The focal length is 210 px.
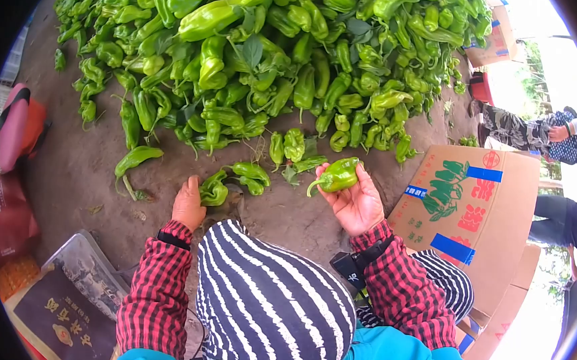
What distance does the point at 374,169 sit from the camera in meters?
0.672

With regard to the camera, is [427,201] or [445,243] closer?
[445,243]

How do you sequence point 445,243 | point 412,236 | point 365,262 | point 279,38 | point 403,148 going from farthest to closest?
point 403,148
point 412,236
point 445,243
point 279,38
point 365,262

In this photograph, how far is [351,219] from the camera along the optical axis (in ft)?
1.002

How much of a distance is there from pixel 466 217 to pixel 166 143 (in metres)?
0.841

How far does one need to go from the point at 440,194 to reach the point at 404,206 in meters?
0.145

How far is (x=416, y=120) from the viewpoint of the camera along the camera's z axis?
673 millimetres

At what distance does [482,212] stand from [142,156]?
2.948ft

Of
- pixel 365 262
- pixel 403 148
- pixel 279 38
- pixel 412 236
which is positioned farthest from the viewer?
pixel 403 148

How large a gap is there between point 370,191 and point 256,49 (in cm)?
31.8

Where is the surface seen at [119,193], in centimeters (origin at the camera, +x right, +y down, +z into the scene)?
(-41.7, 2.9, 38.0)

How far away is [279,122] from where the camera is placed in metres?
0.525

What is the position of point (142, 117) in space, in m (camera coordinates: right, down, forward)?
(-0.314, -0.137, 0.347)

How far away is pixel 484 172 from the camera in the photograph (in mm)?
431

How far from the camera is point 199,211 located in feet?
1.320

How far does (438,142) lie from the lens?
75.5 centimetres

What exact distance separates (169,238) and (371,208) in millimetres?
353

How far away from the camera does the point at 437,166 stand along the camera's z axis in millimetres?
625

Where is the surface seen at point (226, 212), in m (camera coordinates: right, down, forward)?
(-0.144, 0.074, 0.460)

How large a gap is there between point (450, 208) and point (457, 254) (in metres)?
0.158

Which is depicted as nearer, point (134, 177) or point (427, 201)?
point (134, 177)

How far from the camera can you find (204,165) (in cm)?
48.5

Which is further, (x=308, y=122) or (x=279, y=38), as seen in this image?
(x=308, y=122)
